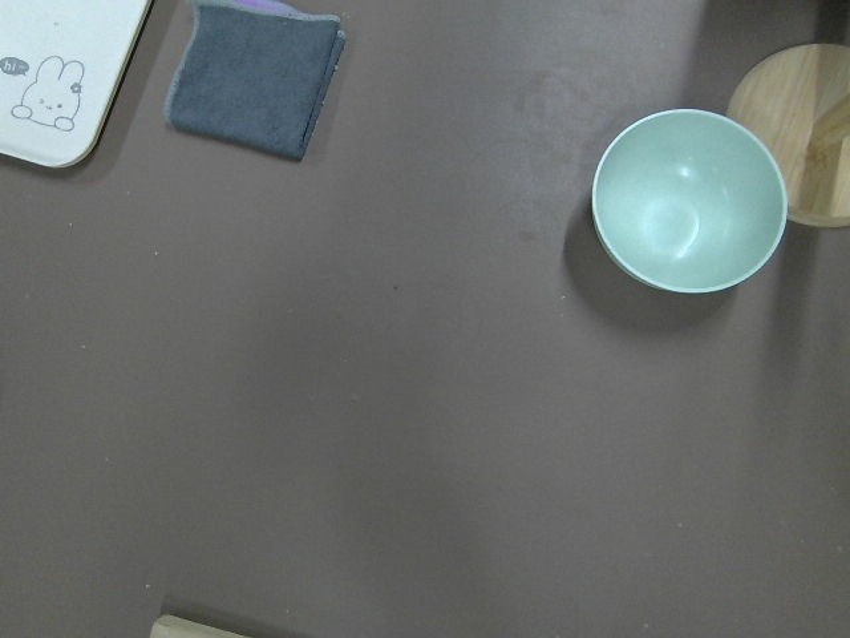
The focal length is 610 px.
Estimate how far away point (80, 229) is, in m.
0.512
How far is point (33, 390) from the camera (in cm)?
49.5
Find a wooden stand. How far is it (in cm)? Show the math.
Pixel: (792, 100)
Endpoints: (788, 49), (788, 215)
Apparent span = 215 - 49 = 166 px
Actual span ≈ 13.7 cm
Distance = focal length × actual span / apparent span = 610 × 13.7 / 166 = 50.3 cm
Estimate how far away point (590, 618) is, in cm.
44.6
